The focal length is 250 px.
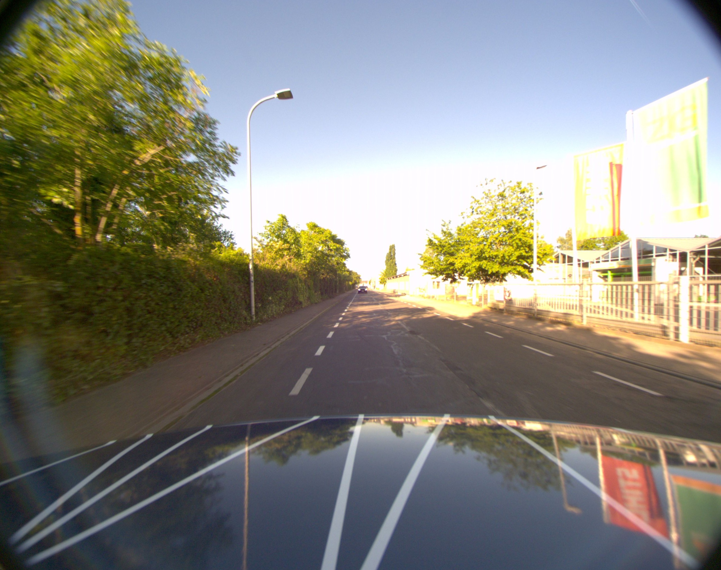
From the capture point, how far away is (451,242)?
20623 millimetres

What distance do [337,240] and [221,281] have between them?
20614mm

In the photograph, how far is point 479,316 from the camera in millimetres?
12193

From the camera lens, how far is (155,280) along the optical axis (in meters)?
5.39

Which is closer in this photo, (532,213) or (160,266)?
(160,266)

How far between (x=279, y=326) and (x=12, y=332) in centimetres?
712

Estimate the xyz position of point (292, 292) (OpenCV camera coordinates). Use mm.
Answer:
(-4171, 250, 15170)

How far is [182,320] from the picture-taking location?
19.9ft

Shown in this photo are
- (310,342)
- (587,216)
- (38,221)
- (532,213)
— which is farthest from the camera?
(532,213)

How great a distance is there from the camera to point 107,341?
13.9 feet

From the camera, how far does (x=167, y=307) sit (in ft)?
18.5

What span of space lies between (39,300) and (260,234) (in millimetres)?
9972

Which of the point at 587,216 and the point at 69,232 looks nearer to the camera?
the point at 69,232

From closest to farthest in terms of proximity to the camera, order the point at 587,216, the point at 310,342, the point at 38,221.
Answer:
the point at 38,221 < the point at 310,342 < the point at 587,216

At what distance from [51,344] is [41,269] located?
1.39m

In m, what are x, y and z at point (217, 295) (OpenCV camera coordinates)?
(-4.35, 0.23, 7.64)

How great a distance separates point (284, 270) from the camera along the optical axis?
14293 mm

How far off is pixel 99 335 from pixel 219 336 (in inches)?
134

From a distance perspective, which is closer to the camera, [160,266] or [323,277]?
[160,266]

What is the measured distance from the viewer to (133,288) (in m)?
4.94

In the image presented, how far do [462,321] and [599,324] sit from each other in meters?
5.06

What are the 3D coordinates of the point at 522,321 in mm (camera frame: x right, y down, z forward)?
(6421, 1338, 10130)

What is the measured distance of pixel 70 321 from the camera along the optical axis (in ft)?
13.3
